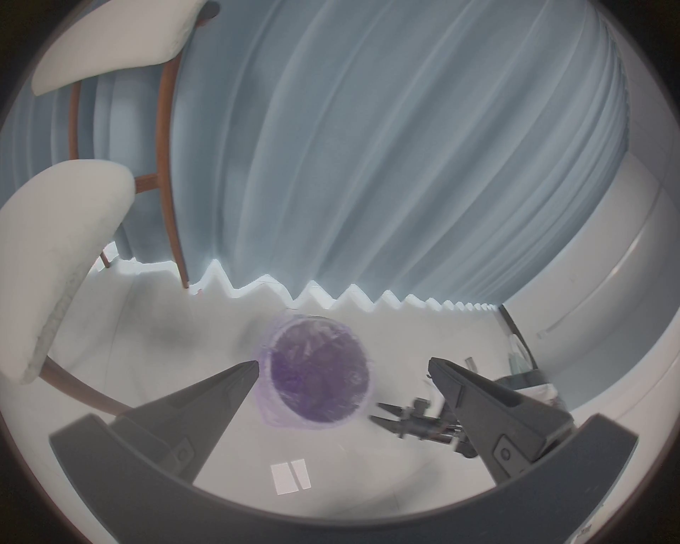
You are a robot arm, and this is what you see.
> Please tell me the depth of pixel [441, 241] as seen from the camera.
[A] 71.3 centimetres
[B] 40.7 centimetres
[A]
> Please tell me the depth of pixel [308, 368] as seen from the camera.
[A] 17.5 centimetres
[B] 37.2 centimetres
[B]
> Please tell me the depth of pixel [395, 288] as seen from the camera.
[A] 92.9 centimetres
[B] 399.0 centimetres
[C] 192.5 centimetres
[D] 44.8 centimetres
[A]
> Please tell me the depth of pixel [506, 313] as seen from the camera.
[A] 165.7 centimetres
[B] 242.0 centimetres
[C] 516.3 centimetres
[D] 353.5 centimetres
[A]
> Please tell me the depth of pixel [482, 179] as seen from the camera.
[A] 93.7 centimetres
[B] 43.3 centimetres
[B]
